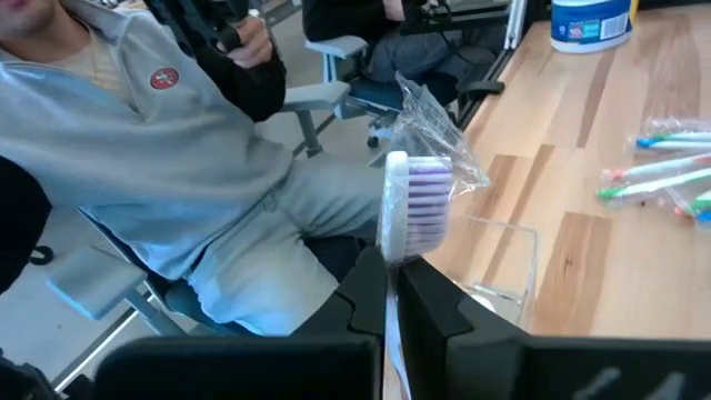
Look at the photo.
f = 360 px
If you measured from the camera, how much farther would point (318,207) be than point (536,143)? 39.7 cm
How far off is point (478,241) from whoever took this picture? 34.0 cm
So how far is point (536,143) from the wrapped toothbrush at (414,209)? 38.5 cm
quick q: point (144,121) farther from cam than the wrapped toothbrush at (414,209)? yes
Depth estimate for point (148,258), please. 74.5 cm
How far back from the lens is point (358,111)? 156.5 cm
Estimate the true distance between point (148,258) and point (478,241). 68.5 cm
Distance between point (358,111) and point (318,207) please 85.6 cm
